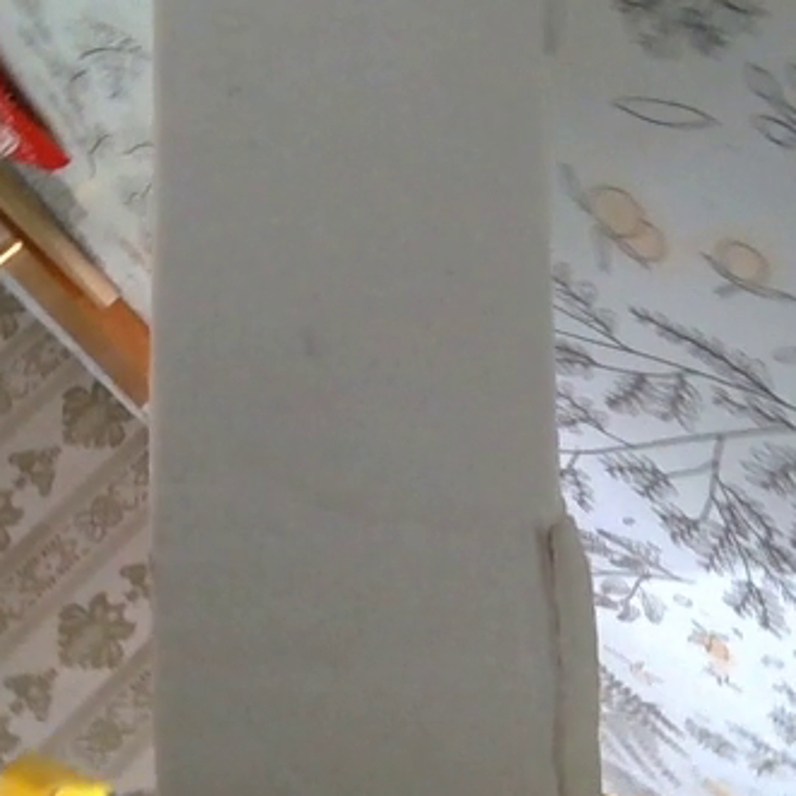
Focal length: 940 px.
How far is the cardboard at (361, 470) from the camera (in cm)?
6.1
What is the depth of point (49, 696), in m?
0.81
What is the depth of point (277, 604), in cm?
5.9
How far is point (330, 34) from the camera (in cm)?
6.1
